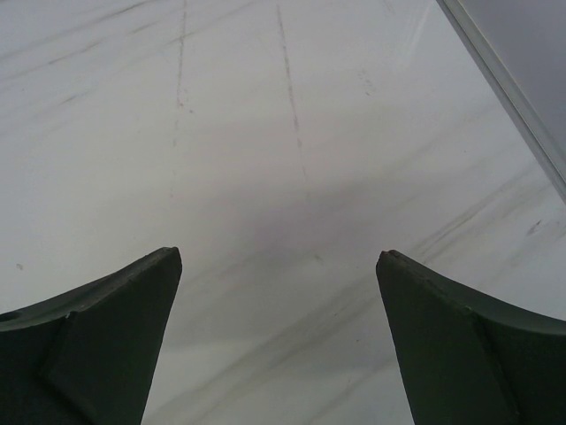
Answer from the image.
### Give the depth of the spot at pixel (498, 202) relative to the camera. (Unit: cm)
24.3 cm

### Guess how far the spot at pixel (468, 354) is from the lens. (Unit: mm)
80 mm

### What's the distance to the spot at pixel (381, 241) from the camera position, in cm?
22.6 cm

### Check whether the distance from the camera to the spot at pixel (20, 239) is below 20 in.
yes

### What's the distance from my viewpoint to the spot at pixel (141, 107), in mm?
277 mm

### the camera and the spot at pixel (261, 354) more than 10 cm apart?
yes

